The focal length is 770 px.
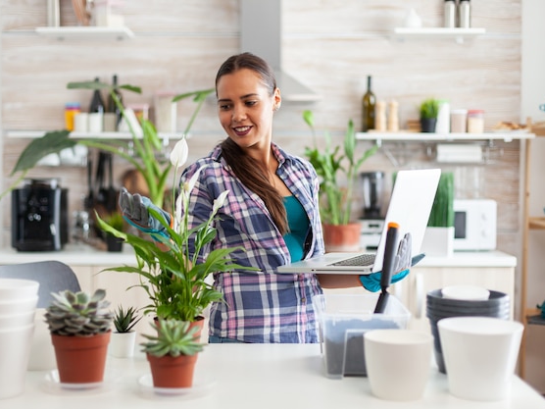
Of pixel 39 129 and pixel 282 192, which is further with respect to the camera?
pixel 39 129

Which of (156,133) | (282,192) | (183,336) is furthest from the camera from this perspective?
(156,133)

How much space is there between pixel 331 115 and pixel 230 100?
2223mm

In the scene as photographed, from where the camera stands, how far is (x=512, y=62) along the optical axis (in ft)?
13.7

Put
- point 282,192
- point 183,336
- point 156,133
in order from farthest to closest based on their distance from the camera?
point 156,133, point 282,192, point 183,336

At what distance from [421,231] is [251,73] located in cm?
62

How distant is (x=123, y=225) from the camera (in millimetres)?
3945

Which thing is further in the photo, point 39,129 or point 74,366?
point 39,129

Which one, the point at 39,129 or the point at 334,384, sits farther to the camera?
the point at 39,129

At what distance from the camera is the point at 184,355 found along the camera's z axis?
1.41m

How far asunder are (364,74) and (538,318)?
1.55 meters

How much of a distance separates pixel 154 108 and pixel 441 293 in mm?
2846

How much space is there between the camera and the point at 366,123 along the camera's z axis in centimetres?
413

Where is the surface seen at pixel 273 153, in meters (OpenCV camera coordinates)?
(0.00, -0.15, 2.28)

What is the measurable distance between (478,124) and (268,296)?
2.35 meters

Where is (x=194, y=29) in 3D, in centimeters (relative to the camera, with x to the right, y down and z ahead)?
(-42, -94, 417)

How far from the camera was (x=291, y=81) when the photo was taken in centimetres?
397

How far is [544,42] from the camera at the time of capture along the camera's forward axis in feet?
13.6

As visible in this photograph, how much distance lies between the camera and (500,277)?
12.2 feet

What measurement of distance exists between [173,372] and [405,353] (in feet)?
1.38

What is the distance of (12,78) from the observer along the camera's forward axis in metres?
4.20

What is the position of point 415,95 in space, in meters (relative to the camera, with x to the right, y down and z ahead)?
(0.77, -0.59, 4.20)

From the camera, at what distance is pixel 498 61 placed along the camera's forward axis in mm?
4174
